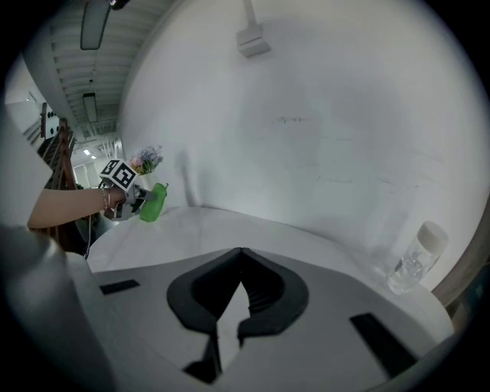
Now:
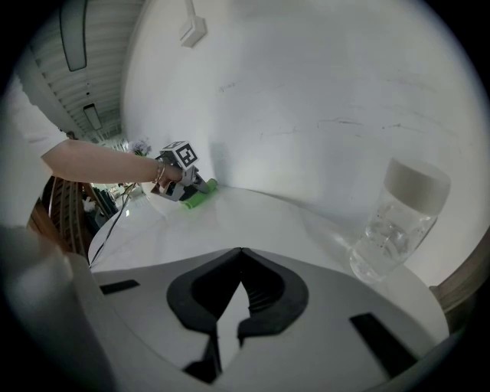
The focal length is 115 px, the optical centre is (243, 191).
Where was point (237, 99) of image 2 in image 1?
[302, 136]
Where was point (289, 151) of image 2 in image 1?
[342, 198]
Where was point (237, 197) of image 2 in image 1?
[282, 235]
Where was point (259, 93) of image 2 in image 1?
[328, 140]
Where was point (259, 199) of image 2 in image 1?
[305, 237]
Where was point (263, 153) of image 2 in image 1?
[316, 195]
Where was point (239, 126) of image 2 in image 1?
[296, 164]
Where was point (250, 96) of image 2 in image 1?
[317, 139]
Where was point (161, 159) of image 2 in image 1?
moved
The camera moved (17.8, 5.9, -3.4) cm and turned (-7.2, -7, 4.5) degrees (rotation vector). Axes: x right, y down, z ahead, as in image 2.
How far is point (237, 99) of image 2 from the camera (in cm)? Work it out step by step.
Same point in image 1: (302, 136)
Lens distortion: too large to triangulate
Depth by eye ≈ 25.1 cm
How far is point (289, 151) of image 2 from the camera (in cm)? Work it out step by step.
Same point in image 1: (342, 198)
Lens distortion: too large to triangulate
Depth by eye ≈ 24.8 cm
